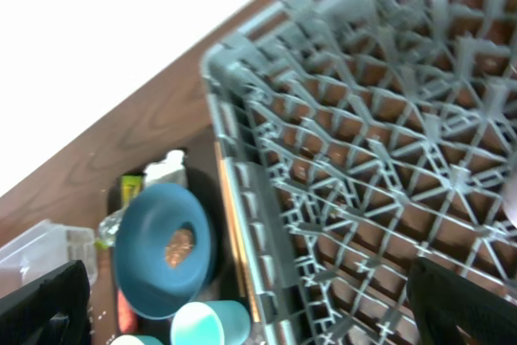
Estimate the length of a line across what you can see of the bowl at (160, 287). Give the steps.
True size ≈ 20.1 cm
Edge pixels: (154, 319), (174, 184)
Size in the image = √((174 - 154)² + (319 - 184)²) = 136 px
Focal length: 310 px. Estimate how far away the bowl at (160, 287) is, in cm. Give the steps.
Depth = focal length × true size / size in the image = 310 × 20.1 / 136 = 45.8 cm
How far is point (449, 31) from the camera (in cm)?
35.0
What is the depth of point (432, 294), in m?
0.08
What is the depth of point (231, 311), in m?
0.39
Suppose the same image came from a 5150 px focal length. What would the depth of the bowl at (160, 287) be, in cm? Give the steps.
Depth = focal length × true size / size in the image = 5150 × 20.1 / 136 = 761.1 cm
